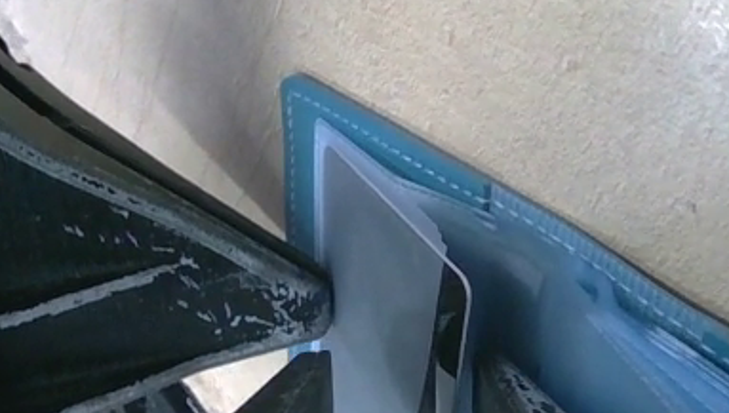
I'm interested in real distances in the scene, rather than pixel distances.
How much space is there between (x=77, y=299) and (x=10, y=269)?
0.01m

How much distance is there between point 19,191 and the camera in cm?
14.5

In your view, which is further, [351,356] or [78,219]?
[351,356]

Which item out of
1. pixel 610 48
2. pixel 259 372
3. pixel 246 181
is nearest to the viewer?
pixel 610 48

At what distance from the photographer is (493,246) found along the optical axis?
0.14 meters

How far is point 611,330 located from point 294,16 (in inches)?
3.49

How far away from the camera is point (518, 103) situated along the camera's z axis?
0.416 feet

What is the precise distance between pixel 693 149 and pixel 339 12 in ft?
0.24

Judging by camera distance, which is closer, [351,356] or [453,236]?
[453,236]

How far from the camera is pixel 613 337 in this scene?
0.12 m

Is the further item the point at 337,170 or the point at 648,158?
the point at 337,170

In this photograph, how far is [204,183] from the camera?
0.23 m

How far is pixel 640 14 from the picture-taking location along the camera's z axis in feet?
0.34

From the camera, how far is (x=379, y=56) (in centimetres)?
15.0

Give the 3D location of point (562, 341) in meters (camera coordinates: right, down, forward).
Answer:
(0.032, 0.022, 0.130)

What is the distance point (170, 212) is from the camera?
153 millimetres

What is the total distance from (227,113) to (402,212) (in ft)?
0.23

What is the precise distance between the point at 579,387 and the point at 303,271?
65 mm

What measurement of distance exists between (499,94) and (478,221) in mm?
22

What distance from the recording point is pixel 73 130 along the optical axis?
15.6 centimetres

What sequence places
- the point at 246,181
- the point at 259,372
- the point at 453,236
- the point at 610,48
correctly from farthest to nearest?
the point at 259,372 > the point at 246,181 > the point at 453,236 > the point at 610,48

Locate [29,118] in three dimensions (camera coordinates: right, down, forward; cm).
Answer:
(-5.6, -1.5, 14.2)

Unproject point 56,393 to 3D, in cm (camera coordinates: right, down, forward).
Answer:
(-5.8, 3.5, 15.9)
